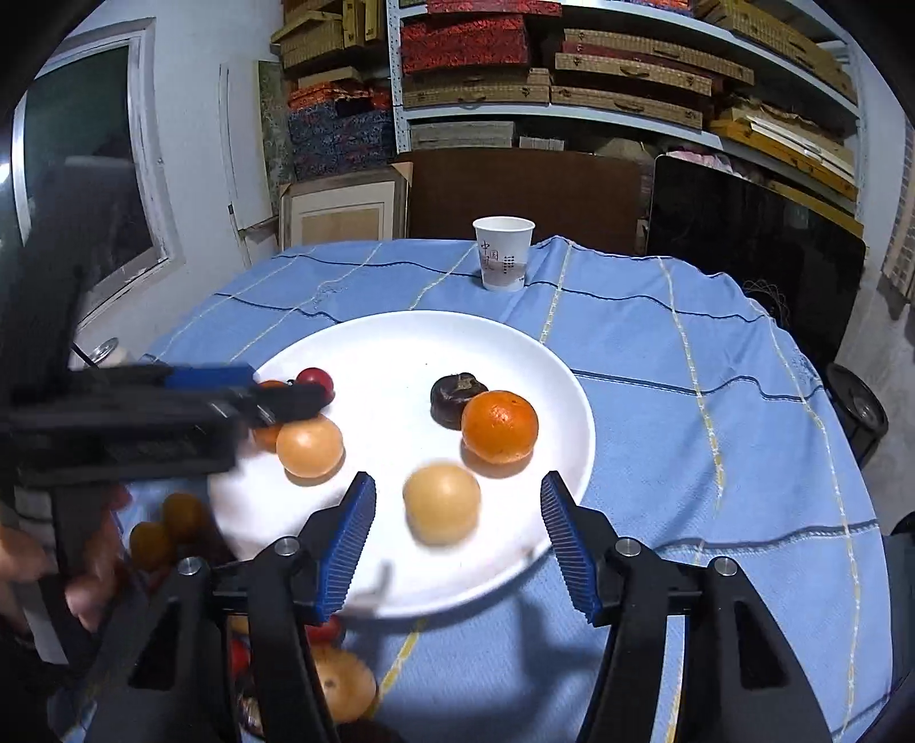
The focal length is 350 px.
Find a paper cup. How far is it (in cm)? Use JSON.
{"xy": [503, 238], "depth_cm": 36.7}
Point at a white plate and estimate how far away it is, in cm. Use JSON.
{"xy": [386, 362], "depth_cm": 29.7}
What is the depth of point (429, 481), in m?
0.17
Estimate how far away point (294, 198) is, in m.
1.26
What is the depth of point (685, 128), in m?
0.75
